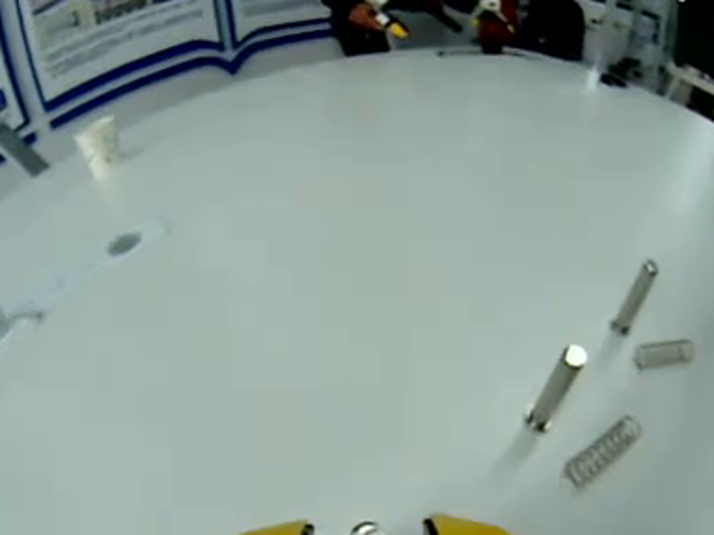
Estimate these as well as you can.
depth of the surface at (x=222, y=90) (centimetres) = 87
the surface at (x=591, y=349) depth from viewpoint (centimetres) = 22
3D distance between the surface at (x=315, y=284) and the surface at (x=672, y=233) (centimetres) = 37
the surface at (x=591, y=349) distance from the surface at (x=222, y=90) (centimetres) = 94
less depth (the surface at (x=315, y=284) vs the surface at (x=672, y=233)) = surface at (x=315, y=284)
